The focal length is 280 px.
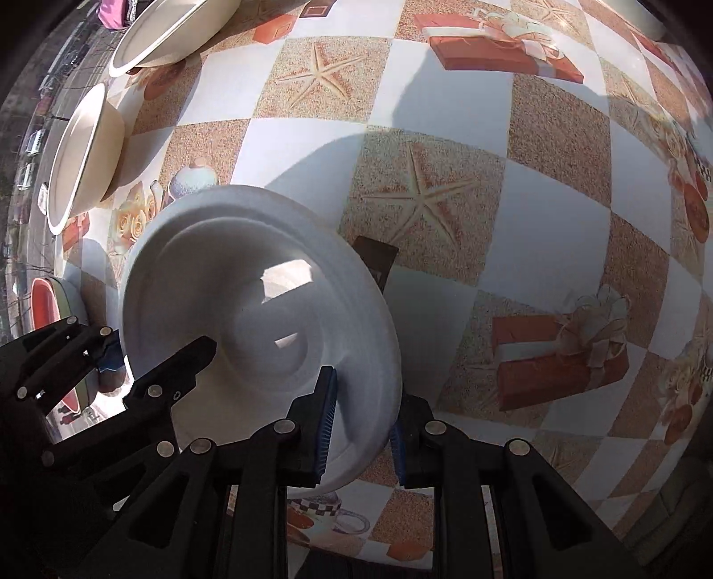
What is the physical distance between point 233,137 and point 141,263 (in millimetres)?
79

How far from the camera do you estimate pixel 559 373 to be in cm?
10.1

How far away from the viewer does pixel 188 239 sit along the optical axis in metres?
0.10

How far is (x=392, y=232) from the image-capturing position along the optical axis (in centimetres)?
10.9

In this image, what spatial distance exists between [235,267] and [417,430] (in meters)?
0.10

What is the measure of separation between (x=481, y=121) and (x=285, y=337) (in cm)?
13.0

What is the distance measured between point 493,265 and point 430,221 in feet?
0.10

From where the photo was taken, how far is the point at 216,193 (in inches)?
3.12

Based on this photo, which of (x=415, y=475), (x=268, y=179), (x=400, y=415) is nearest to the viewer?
(x=415, y=475)

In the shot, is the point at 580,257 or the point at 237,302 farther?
the point at 237,302

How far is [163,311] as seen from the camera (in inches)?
4.45

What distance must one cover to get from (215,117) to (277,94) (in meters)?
0.04

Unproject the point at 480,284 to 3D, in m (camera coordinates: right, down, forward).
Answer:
(0.049, -0.008, 0.104)

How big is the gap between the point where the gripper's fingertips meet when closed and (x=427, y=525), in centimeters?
11.6

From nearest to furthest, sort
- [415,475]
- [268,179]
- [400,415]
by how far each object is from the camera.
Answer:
1. [415,475]
2. [400,415]
3. [268,179]

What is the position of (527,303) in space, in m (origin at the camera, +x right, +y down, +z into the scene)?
(0.071, 0.000, 0.101)

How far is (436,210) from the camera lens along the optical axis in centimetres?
10.3

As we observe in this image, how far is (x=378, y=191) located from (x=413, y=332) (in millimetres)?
60

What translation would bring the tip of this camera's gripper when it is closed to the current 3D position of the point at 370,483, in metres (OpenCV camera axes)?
(0.006, 0.066, 0.004)

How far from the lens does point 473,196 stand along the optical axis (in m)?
0.10

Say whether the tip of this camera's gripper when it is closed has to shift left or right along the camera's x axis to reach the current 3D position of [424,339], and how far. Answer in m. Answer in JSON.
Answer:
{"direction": "right", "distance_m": 0.027}

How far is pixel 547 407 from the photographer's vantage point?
0.342 feet

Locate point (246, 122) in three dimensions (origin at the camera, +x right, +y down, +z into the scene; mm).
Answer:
(-58, -94, 113)

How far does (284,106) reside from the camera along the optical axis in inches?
4.24

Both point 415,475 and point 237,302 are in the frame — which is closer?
point 415,475

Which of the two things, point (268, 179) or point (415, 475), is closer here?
point (415, 475)

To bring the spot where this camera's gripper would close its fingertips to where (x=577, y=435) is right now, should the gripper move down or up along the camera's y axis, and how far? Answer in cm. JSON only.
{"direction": "down", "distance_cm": 3.6}
